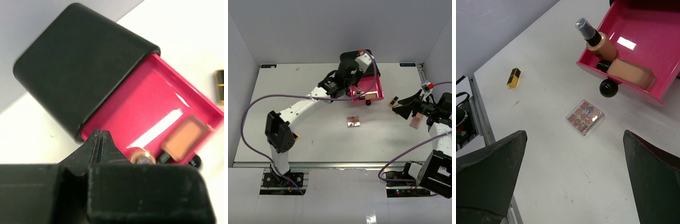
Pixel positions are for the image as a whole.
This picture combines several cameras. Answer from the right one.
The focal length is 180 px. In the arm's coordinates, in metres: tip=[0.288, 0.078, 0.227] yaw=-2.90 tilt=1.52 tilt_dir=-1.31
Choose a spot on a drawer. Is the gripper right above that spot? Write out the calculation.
Drawer: pixel (657, 37)
Going straight down, the gripper lands at: (627, 193)
Offset right in the picture ≈ 0.105 m
Offset up in the picture ≈ 0.203 m
Picture right, in the arm's axes = (cos(yaw), sin(yaw)) = (cos(-2.90), sin(-2.90)) = (-0.971, -0.239)
Picture up, in the arm's axes = (-sin(yaw), cos(yaw)) = (0.239, -0.971)
Move = offset right × picture right + offset up × picture up = 0.105 × (-0.971, -0.239) + 0.203 × (0.239, -0.971) = (-0.053, -0.222) m
Goal = tip + move = (0.288, 0.078) + (-0.053, -0.222) = (0.235, -0.144) m
Distance to move = √((-0.053)² + (-0.222)²) = 0.228 m
Lined up (within 0.02 m)? 0.228 ≥ 0.02, so no
